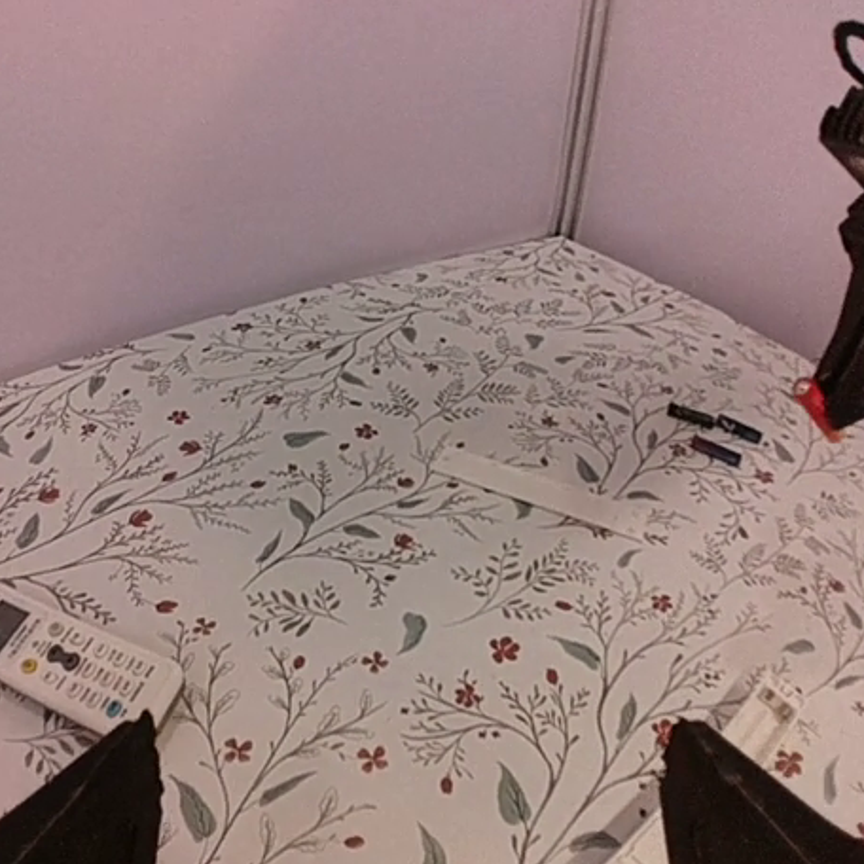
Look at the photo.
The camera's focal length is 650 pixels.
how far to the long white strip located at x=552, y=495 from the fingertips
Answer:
34.5 centimetres
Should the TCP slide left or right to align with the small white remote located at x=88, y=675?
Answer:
left
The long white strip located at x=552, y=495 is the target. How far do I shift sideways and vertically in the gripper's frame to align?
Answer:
9.4 centimetres to the right, then 13.2 centimetres down
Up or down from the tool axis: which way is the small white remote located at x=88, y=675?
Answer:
down
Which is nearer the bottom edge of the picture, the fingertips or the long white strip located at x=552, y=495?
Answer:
the fingertips
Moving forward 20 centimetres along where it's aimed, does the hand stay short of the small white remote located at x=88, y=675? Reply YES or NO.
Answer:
NO
